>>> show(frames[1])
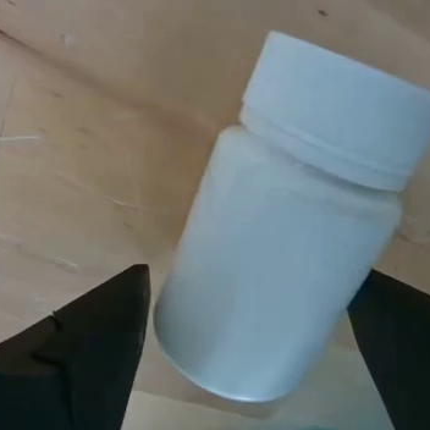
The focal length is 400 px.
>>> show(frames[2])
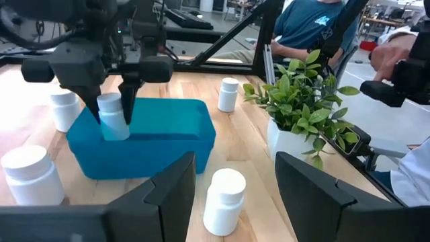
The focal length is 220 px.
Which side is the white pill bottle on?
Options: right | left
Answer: left
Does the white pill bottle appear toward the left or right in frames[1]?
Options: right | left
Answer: right
